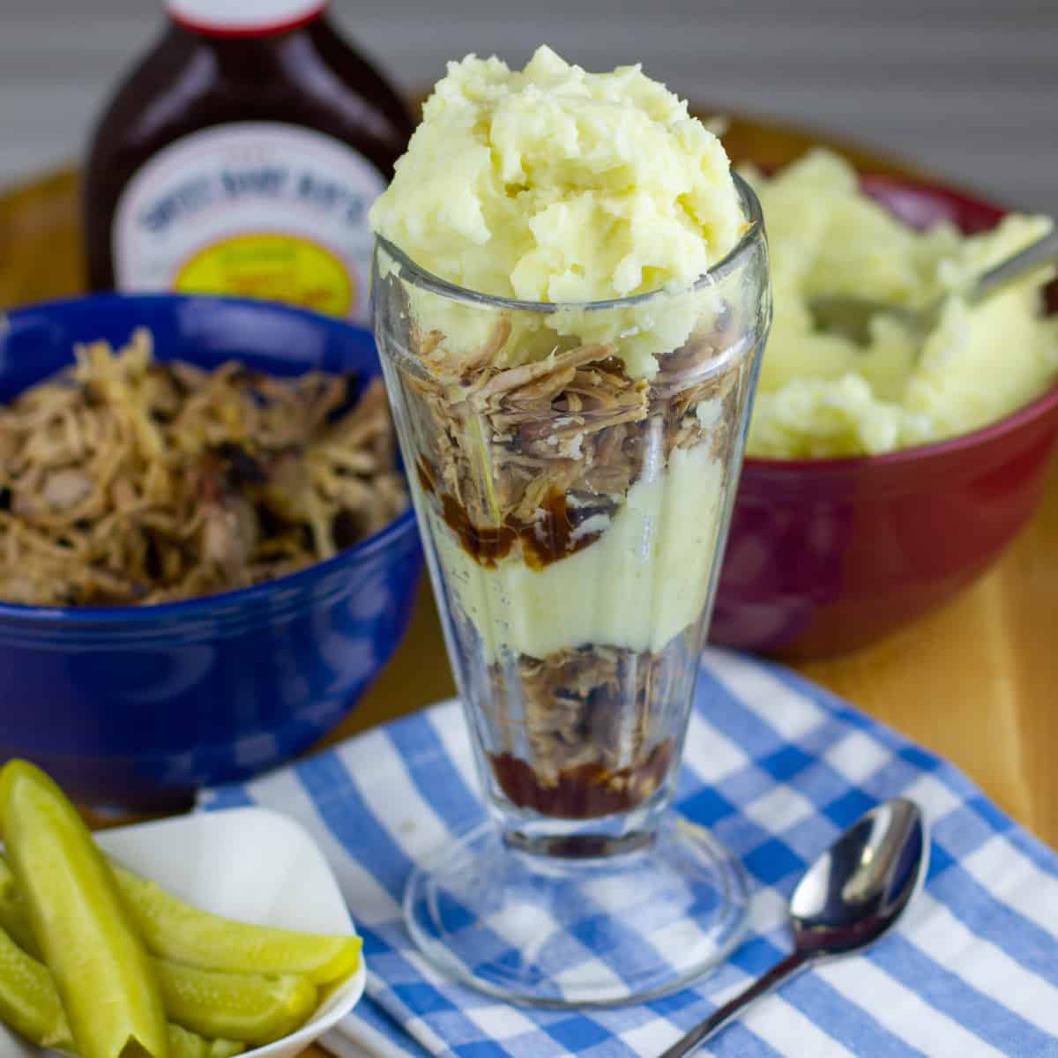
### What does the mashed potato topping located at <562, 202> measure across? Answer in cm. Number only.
7

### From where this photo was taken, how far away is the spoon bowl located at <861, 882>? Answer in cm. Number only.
56

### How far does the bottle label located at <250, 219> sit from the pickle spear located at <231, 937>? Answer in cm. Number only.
25

